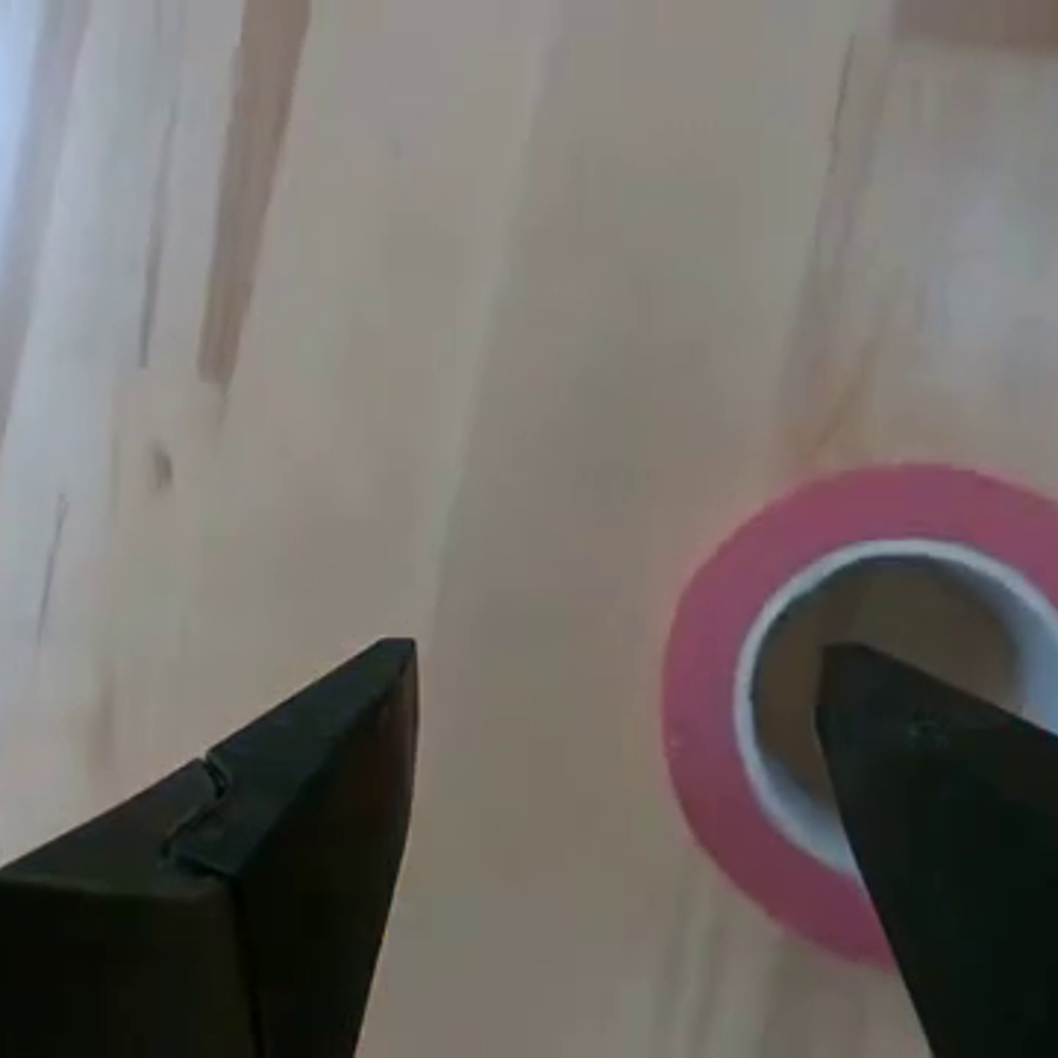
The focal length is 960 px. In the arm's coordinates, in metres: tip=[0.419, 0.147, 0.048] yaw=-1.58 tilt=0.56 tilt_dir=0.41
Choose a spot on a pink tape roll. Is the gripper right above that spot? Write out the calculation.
Pink tape roll: pixel (715, 683)
Going straight down, the gripper lands at: (644, 700)
Offset right in the image ≈ 0.010 m
Offset up in the image ≈ 0.002 m
Image right, in the arm's axes = (cos(yaw), sin(yaw)) = (cos(-1.58), sin(-1.58)) = (-0.009, -1.000)
Image up, in the arm's axes = (-sin(yaw), cos(yaw)) = (1.000, -0.009)
Move = offset right × image right + offset up × image up = 0.010 × (-0.009, -1.000) + 0.002 × (1.000, -0.009) = (0.002, -0.010) m
Target = tip + move = (0.419, 0.147) + (0.002, -0.010) = (0.421, 0.137) m
Length of the move = √(0.002² + (-0.010)²) = 0.010 m
Lined up (within 0.02 m)? 0.010 < 0.02, so yes
